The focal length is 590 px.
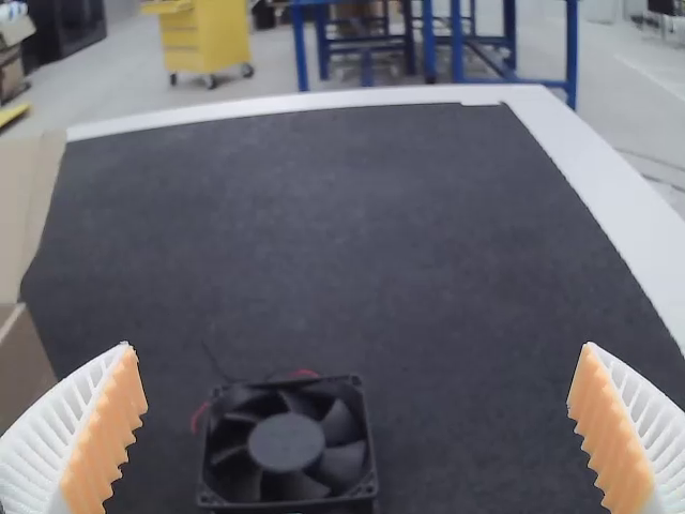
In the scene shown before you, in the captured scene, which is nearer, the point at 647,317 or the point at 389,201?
the point at 647,317

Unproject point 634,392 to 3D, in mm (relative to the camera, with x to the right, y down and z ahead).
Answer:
(61, 27, 111)

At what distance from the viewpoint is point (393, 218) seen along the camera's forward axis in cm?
58.4

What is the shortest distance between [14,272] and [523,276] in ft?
1.304

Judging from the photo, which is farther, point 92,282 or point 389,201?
point 389,201

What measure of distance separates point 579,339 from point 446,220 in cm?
21.4

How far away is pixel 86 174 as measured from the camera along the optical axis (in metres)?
0.800

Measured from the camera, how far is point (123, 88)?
13.892ft

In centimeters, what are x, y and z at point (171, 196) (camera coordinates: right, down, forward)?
(-21.7, -8.9, 68.4)

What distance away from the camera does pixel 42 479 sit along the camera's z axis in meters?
0.090

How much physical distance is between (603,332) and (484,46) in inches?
164.08

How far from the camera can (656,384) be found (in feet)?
1.146

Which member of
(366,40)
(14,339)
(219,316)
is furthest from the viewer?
(366,40)

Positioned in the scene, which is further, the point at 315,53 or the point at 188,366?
the point at 315,53

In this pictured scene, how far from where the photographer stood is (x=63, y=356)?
42.3 cm

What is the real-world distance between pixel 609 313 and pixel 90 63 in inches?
241.42

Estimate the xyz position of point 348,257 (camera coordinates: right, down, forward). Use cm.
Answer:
(-0.2, -1.1, 52.7)

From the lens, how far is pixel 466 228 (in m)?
0.558

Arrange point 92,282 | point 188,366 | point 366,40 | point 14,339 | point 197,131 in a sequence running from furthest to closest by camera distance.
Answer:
1. point 366,40
2. point 197,131
3. point 92,282
4. point 188,366
5. point 14,339

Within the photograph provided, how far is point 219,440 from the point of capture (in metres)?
0.313

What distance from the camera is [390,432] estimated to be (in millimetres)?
345

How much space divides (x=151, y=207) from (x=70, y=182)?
21.9 centimetres

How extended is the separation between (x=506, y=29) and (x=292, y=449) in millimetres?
4267
